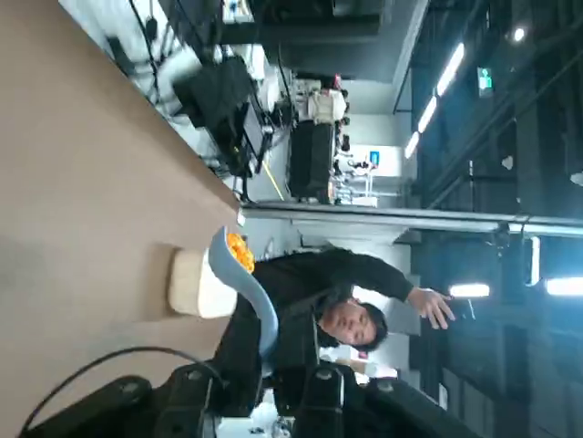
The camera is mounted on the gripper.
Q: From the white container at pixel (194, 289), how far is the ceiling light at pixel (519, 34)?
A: 5.81 m
